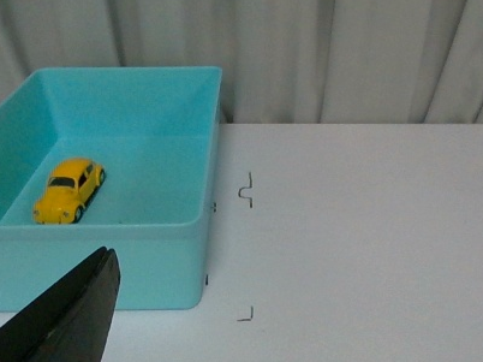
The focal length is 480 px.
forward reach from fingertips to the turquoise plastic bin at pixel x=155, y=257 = 20.2 cm.
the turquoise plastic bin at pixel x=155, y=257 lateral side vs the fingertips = Left.
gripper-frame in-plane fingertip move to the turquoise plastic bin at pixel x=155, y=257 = Left 8.9 cm, down 18.8 cm.
